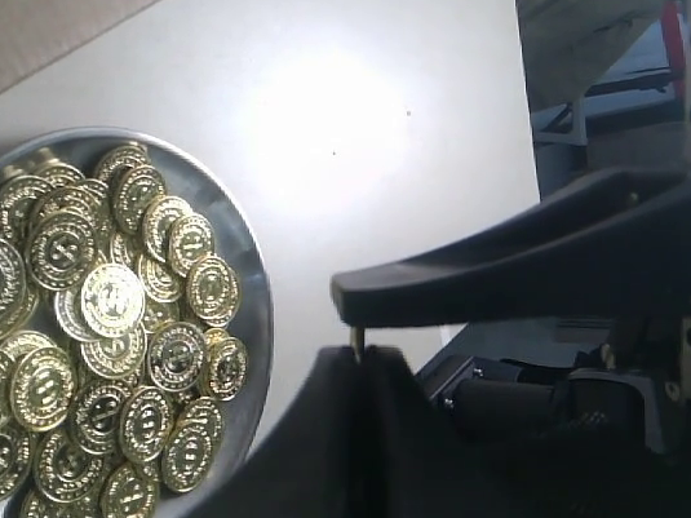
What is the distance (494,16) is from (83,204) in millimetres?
658

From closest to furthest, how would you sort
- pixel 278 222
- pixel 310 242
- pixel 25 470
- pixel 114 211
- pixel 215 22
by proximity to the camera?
pixel 25 470 < pixel 114 211 < pixel 215 22 < pixel 278 222 < pixel 310 242

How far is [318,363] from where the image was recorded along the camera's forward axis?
0.11 meters

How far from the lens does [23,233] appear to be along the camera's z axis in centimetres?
26.6

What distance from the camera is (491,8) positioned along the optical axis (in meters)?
0.79

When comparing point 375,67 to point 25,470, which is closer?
point 25,470

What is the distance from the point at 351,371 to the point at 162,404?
9.55 inches

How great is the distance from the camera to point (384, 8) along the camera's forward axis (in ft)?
1.80

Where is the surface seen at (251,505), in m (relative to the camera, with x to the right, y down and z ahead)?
(-0.010, 0.026, 0.069)

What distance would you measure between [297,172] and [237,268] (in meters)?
0.10

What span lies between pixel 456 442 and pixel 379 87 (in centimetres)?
47.9

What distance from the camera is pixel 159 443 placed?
322mm

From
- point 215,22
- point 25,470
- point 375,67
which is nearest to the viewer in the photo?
point 25,470

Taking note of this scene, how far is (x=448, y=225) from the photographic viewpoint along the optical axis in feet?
2.11

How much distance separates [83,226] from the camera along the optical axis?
11.21 inches

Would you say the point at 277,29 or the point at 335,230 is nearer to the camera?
the point at 277,29

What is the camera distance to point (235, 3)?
38.7 centimetres

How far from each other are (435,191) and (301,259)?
0.23 meters

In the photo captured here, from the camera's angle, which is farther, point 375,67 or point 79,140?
point 375,67

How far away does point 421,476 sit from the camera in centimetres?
7.7

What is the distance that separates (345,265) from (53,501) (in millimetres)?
255

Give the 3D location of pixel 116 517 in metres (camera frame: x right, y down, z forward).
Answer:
(-0.104, 0.117, 0.303)

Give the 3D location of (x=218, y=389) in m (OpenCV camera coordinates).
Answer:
(-0.069, 0.071, 0.353)
